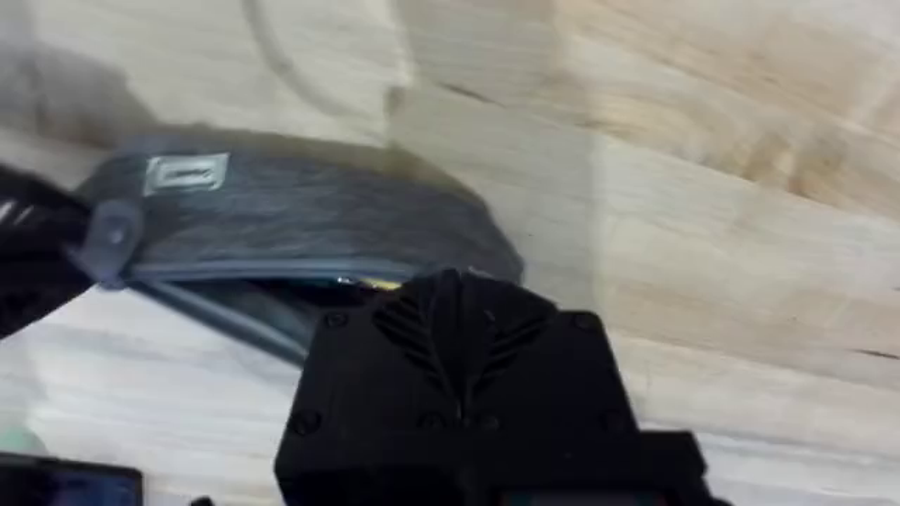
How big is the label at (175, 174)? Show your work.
Real size ≈ 3.9 cm
Edges: (146, 176), (226, 172)
Apparent size = √((226 − 146)² + (176 − 172)²) = 80 px
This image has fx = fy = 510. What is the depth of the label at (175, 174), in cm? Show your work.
Distance from the camera = focal length × real size ÷ apparent size = 510 × 3.9 ÷ 80 = 24.9 cm
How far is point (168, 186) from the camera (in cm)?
24.6
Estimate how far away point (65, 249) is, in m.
0.22
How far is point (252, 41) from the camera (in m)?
0.26
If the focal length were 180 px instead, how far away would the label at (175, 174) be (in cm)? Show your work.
Distance from the camera = focal length × real size ÷ apparent size = 180 × 3.9 ÷ 80 = 8.8 cm
